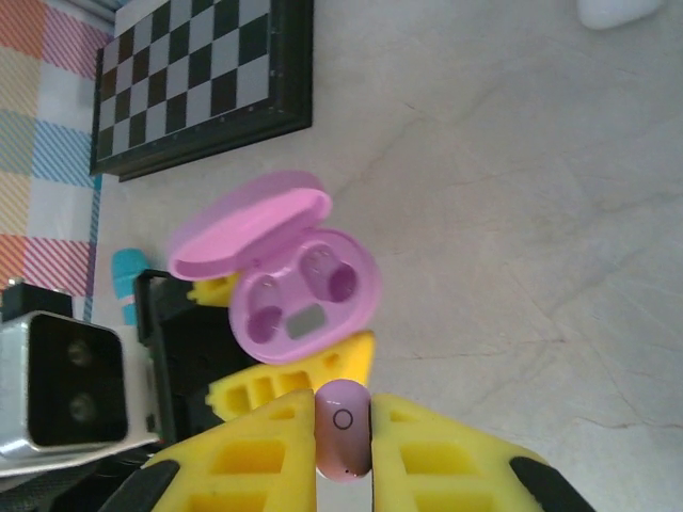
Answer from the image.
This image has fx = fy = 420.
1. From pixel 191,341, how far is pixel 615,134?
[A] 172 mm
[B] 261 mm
B
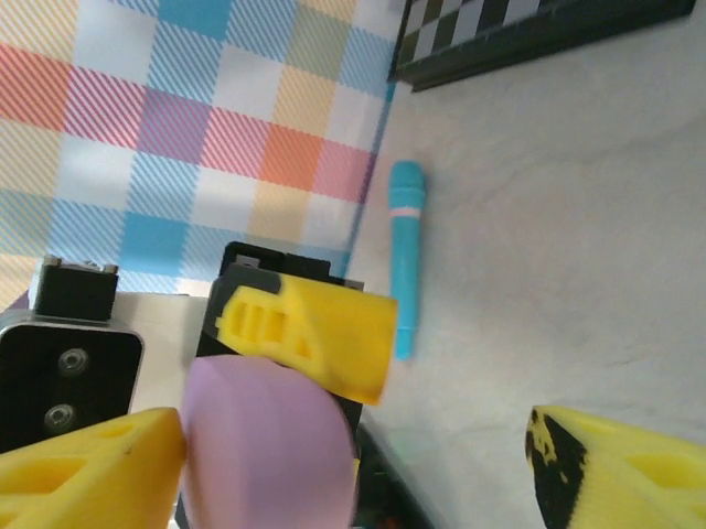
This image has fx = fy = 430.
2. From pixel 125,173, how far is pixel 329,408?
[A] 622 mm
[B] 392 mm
A
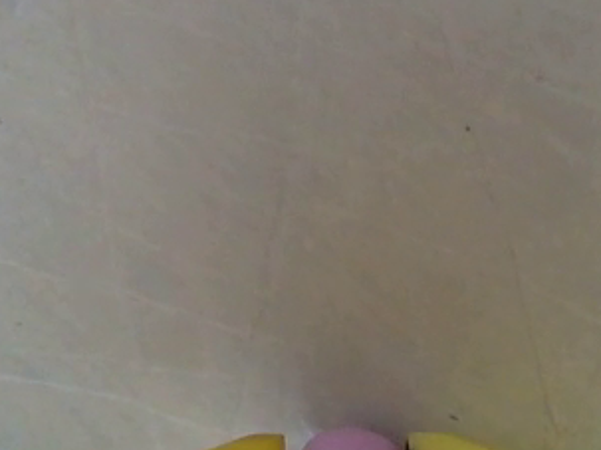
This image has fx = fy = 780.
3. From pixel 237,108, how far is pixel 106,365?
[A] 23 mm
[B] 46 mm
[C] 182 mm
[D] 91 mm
B
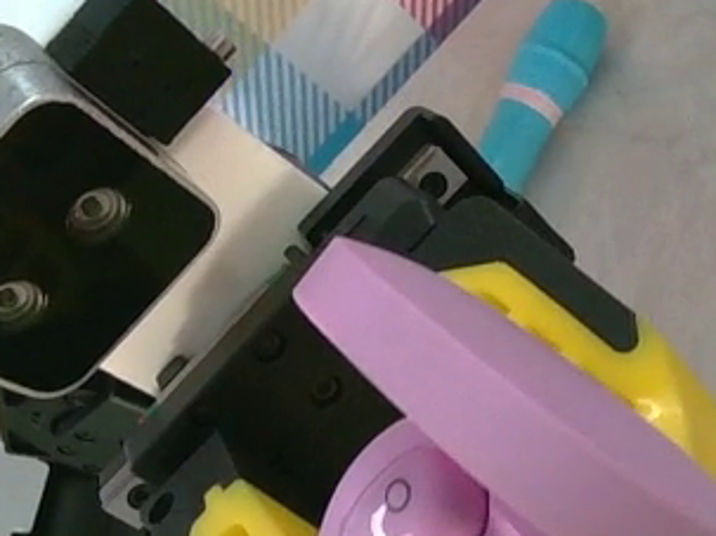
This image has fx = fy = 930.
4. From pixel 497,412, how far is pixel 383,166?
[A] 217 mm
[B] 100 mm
B
